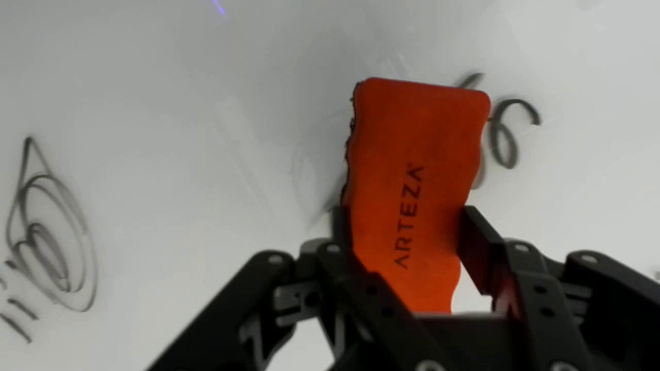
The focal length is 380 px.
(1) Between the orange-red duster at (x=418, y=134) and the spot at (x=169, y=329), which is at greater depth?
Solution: The spot at (x=169, y=329).
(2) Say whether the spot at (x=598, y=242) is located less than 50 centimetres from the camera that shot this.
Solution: Yes.
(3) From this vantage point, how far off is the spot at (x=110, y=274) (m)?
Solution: 0.291 metres.
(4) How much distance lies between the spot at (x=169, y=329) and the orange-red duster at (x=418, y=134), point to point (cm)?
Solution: 25.9 centimetres.
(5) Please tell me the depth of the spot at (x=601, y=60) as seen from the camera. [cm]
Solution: 20.8 centimetres.
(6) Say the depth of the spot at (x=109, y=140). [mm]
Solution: 259 millimetres.
